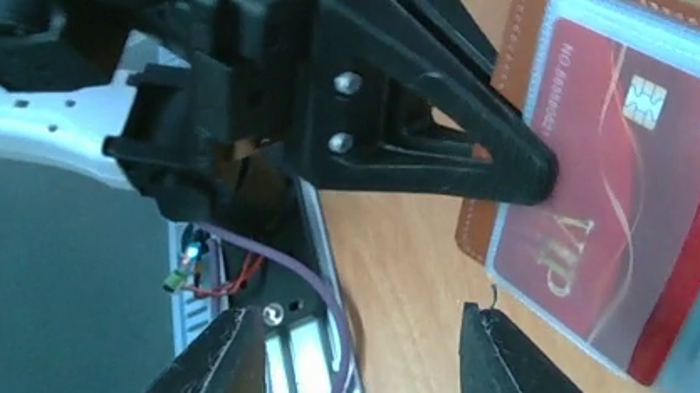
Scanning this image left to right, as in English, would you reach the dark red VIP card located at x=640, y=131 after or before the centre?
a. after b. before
a

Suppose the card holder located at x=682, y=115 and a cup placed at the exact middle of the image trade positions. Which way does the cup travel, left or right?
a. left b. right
b

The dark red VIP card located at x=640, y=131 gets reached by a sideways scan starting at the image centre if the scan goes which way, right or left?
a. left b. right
b

